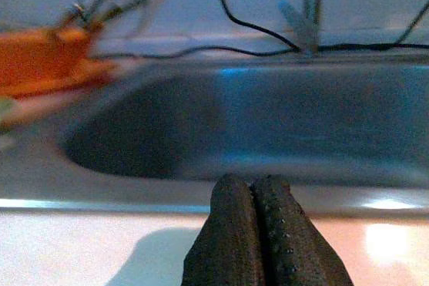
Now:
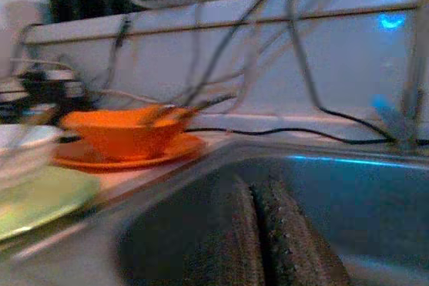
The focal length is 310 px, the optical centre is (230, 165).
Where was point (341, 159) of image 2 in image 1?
[258, 68]
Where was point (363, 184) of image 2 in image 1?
[279, 90]
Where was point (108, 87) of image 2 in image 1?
out of view
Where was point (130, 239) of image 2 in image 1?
[71, 148]
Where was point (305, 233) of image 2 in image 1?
on the gripper
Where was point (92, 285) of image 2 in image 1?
[55, 174]
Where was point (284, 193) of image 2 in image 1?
on the gripper
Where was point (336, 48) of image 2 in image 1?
out of view
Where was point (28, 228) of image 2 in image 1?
out of view
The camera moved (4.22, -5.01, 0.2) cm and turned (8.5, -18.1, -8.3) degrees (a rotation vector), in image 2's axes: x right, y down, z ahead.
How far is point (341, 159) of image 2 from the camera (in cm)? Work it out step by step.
Same point in image 1: (258, 68)
Lens distortion: small
Without the rotation = (258, 68) rotated by (-8.5, 18.1, 8.3) degrees = (372, 123)
Disparity in y = 123 - 159 = -36 px
Pixels from centre = 123 - 165 = -42 px
Depth = (focal length × move down - pixels from centre × move ahead) / disparity = (310 × (-5.01) - (-42) × 0.2) / (-36) = (-1553.1 - (-8.4)) / (-36) = -1544.7 / (-36) = 42.9 cm
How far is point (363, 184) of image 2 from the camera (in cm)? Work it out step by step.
Same point in image 1: (279, 90)
Lens distortion: small
Without the rotation = (279, 90) rotated by (-8.5, 18.1, 8.3) degrees = (394, 148)
Disparity in y = 148 - 184 = -36 px
Pixels from centre = 148 - 165 = -17 px
Depth = (focal length × move down - pixels from centre × move ahead) / disparity = (310 × (-5.01) - (-17) × 0.2) / (-36) = (-1553.1 - (-3.4)) / (-36) = -1549.7 / (-36) = 43.0 cm
